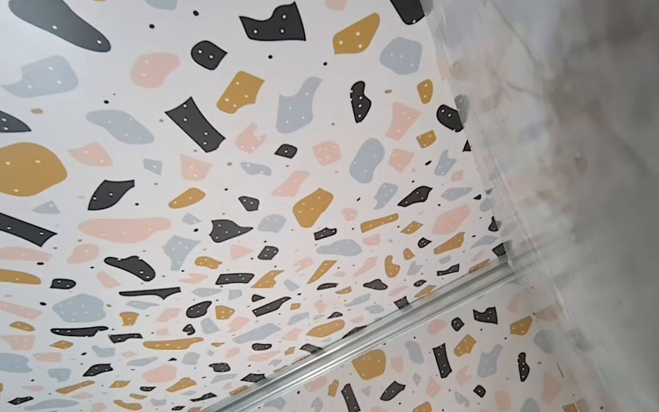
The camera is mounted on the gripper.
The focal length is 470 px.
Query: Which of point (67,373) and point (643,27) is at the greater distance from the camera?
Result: Point (67,373) is further.
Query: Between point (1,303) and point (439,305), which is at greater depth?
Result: I think point (439,305).
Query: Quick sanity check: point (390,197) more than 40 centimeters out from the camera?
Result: Yes
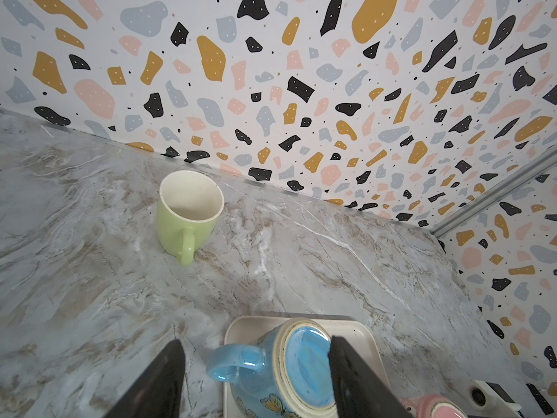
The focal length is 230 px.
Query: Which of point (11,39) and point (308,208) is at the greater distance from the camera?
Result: Point (308,208) is further.
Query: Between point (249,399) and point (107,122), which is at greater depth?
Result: I think point (107,122).
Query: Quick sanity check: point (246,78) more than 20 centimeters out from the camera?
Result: Yes
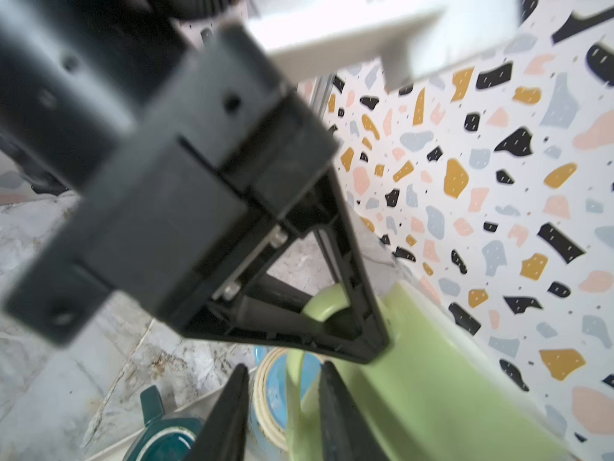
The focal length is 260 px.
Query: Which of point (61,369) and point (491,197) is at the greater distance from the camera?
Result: Point (491,197) is further.
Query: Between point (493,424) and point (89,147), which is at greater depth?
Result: I think point (493,424).
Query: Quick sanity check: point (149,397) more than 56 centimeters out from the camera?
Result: No
